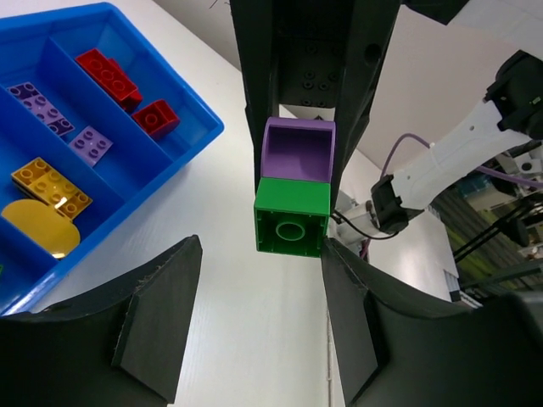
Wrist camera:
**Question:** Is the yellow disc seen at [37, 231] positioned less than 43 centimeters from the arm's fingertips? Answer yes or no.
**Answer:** yes

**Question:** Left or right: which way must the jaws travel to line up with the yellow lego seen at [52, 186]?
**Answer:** Easy: left.

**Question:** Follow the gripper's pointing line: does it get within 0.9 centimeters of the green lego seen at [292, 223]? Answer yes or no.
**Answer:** no

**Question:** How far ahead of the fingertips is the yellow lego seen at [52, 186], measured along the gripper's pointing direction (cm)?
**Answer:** Around 14 centimeters forward.

